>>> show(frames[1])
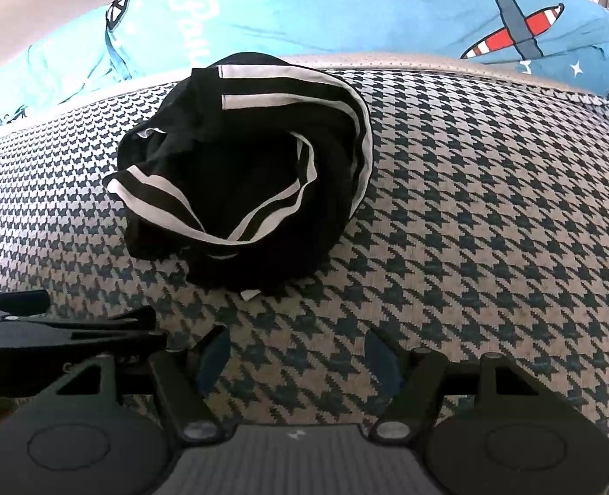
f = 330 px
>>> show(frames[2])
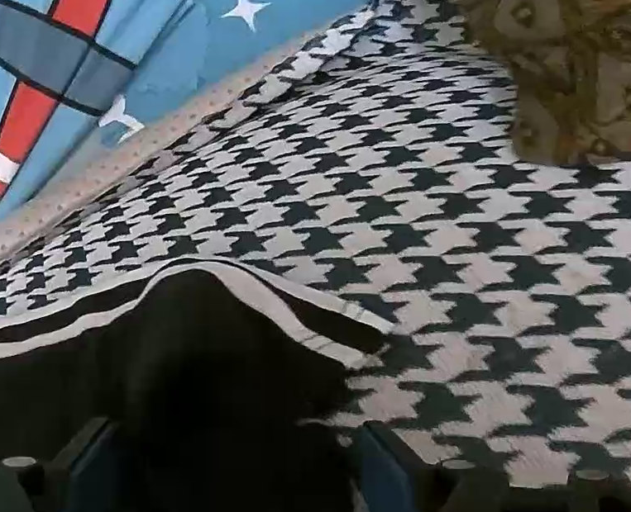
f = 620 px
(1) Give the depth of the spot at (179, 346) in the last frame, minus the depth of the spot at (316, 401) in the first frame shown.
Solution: 3.0 cm
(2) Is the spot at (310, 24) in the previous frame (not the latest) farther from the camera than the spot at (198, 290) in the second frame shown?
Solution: yes
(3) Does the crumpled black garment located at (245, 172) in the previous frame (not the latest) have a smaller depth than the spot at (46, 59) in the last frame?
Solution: yes
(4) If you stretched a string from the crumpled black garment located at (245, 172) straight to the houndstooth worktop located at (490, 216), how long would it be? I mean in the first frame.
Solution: 17.6 cm
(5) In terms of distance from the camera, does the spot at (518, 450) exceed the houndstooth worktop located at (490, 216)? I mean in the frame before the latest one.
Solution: no
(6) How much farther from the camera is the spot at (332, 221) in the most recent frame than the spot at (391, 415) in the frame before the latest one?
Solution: 18.5 cm
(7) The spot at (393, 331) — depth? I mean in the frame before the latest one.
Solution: 17.4 cm
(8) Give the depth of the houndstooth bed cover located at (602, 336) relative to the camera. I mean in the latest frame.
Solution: 16.9 cm
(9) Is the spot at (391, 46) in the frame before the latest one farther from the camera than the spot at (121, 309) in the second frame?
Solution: yes
